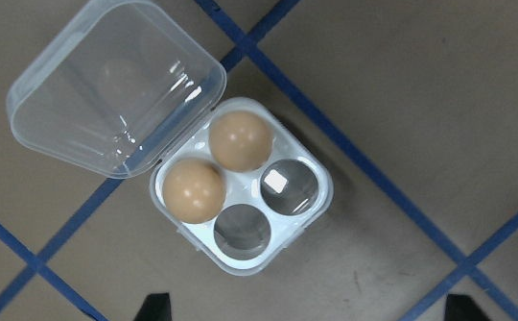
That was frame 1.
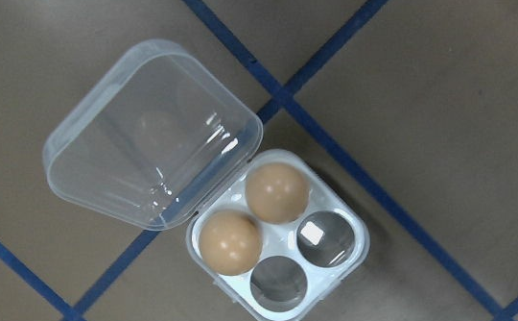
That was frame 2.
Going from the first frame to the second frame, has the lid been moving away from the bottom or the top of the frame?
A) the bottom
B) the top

B)

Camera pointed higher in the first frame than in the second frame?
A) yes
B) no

B)

